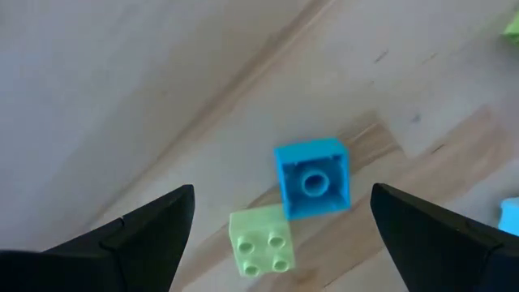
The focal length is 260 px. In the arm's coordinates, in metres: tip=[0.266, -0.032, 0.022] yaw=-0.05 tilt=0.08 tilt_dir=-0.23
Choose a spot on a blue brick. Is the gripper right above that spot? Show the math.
Blue brick: at (312, 178)
Where the gripper would land: (280, 177)
Error right in the image ≈ 0.016 m
Error up in the image ≈ -0.003 m
Image right, in the arm's axes = (cos(yaw), sin(yaw)) = (cos(-0.05), sin(-0.05)) = (0.999, -0.050)
Image up, in the arm's axes = (-sin(yaw), cos(yaw)) = (0.050, 0.999)
Move = error right × image right + error up × image up = 0.016 × (0.999, -0.050) + (-0.003) × (0.050, 0.999) = (0.016, -0.004) m
New position = tip + move = (0.266, -0.032) + (0.016, -0.004) = (0.282, -0.036) m
Distance to move = √(0.016² + (-0.004)²) = 0.016 m
Lined up (within 0.02 m)? 0.016 < 0.02, so yes
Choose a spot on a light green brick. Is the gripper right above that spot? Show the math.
Light green brick: at (261, 242)
Where the gripper would land: (280, 177)
Error right in the image ≈ -0.009 m
Error up in the image ≈ -0.039 m
Image right, in the arm's axes = (cos(yaw), sin(yaw)) = (cos(-0.05), sin(-0.05)) = (0.999, -0.050)
Image up, in the arm's axes = (-sin(yaw), cos(yaw)) = (0.050, 0.999)
Move = error right × image right + error up × image up = -0.009 × (0.999, -0.050) + (-0.039) × (0.050, 0.999) = (-0.011, -0.039) m
New position = tip + move = (0.266, -0.032) + (-0.011, -0.039) = (0.255, -0.071) m
Distance to move = √((-0.011)² + (-0.039)²) = 0.041 m
Lined up (within 0.02 m)? 0.041 ≥ 0.02, so no
